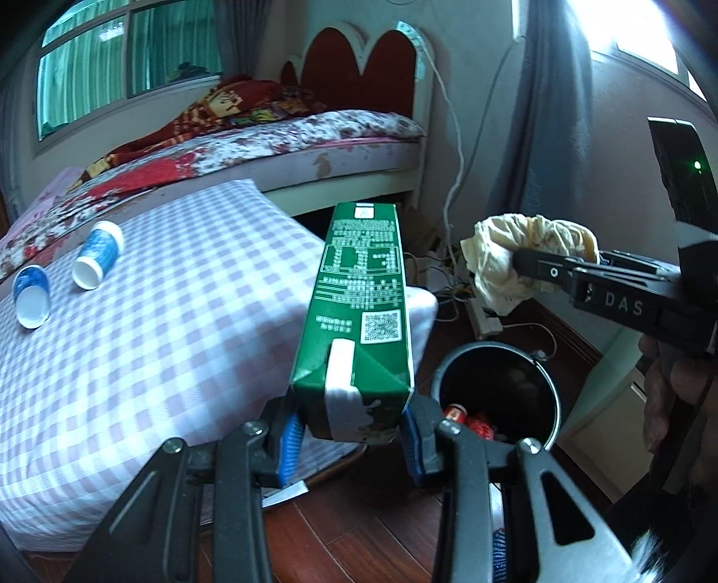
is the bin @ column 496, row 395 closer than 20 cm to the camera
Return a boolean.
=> False
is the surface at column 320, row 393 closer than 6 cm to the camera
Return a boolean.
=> False
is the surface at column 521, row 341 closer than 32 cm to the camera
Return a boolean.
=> False
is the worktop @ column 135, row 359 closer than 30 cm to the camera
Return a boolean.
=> True
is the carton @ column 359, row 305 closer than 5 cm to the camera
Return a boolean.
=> False
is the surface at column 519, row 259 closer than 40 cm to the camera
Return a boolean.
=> True
